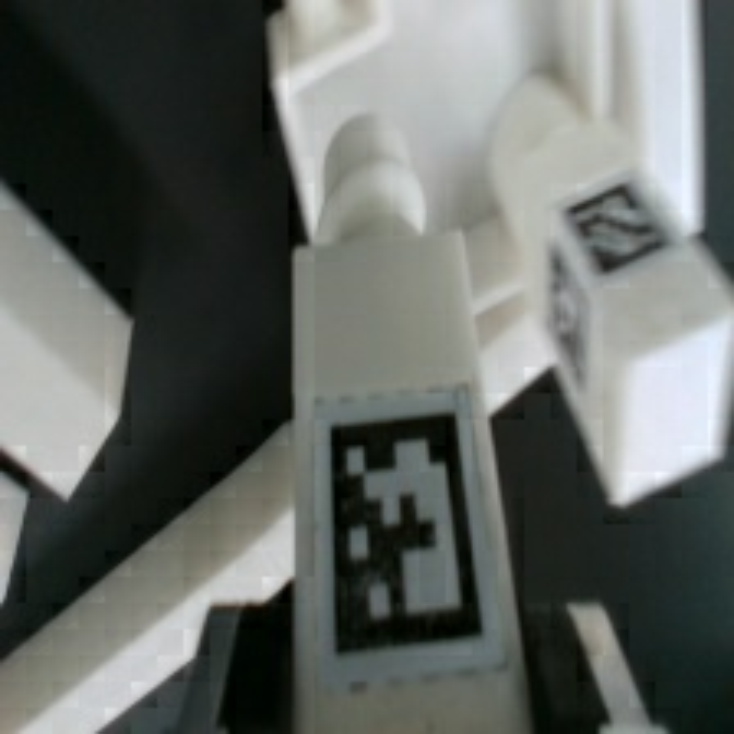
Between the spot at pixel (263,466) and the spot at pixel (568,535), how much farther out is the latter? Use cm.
7.6
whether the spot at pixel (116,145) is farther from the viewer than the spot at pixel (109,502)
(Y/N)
N
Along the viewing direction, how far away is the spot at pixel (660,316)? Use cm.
13.2
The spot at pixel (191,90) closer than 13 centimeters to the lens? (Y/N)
N
